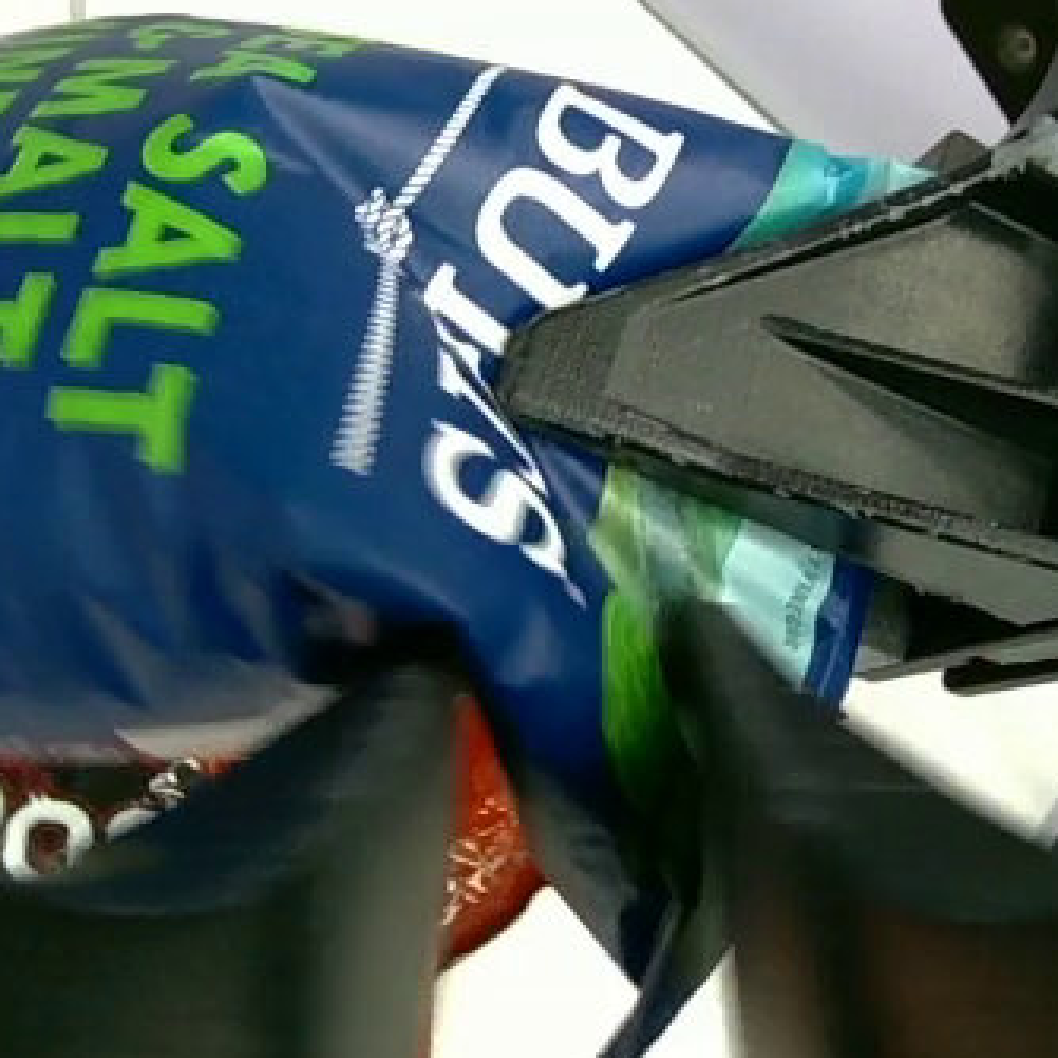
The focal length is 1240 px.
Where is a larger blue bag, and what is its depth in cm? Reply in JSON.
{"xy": [64, 419], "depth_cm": 12.4}
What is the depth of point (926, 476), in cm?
15.8
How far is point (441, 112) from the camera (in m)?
0.149
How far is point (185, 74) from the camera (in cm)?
14.7
